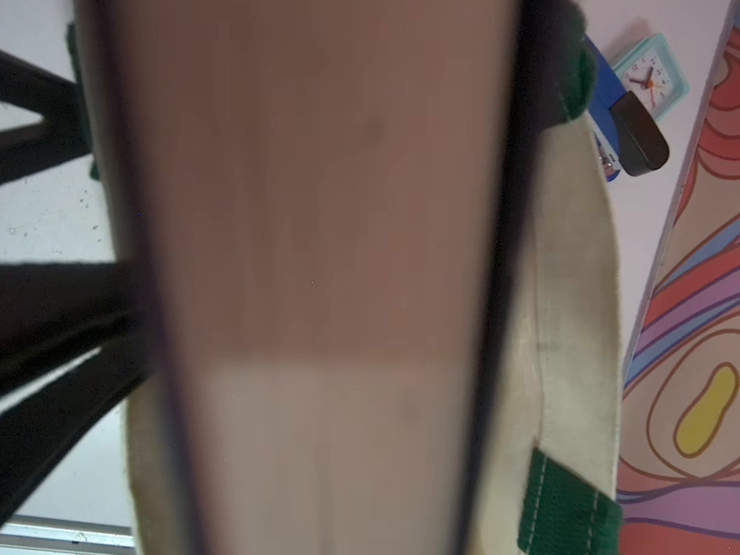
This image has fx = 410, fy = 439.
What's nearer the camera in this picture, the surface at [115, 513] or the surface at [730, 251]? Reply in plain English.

Comparing the surface at [115, 513] with the surface at [730, 251], the nearer to the camera is the surface at [115, 513].

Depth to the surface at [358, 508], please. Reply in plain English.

From where the picture was taken, the surface at [358, 508] is about 2.8 inches away.

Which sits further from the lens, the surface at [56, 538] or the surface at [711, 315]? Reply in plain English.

Between the surface at [711, 315] and the surface at [56, 538], the object deeper in the scene is the surface at [711, 315].

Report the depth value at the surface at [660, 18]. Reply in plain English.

The depth of the surface at [660, 18] is 15.7 inches.

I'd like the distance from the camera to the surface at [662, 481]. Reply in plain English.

In this image, the depth of the surface at [662, 481] is roughly 17.3 inches.

